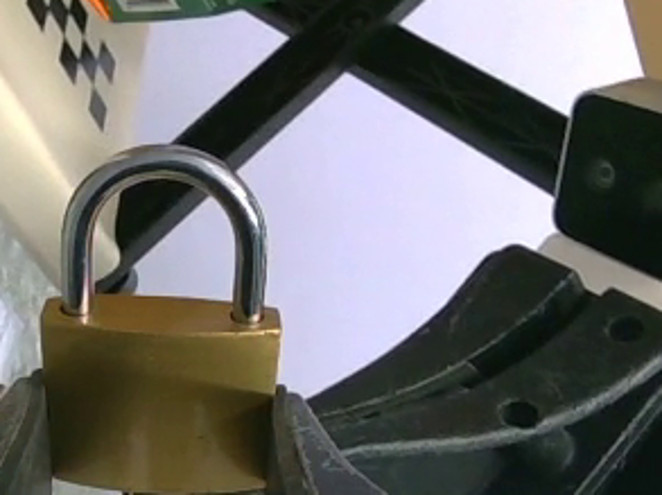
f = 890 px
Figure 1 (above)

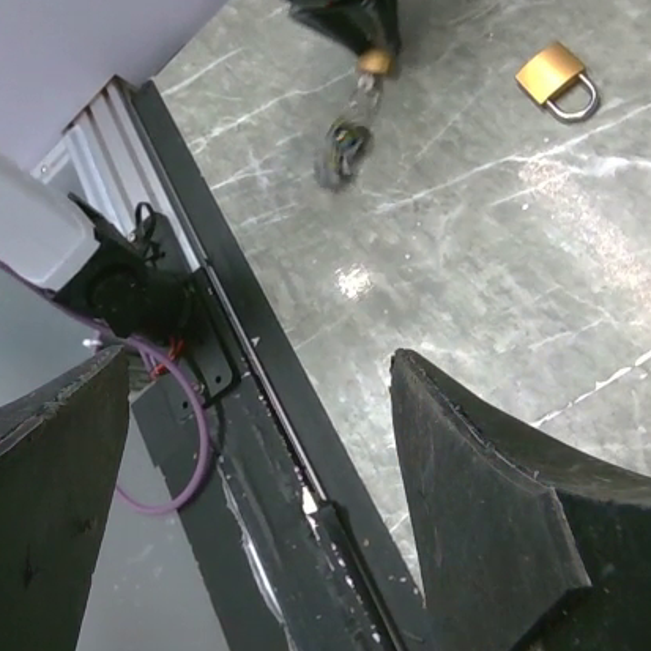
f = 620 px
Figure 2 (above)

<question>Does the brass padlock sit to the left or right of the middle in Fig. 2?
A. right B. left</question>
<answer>A</answer>
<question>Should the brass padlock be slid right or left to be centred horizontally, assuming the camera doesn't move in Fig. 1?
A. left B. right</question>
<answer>B</answer>
